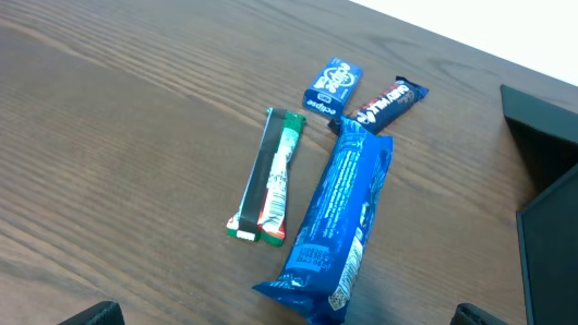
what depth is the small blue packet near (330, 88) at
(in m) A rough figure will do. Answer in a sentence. Its depth is about 0.34 m.
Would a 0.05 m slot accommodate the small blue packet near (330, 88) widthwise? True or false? true
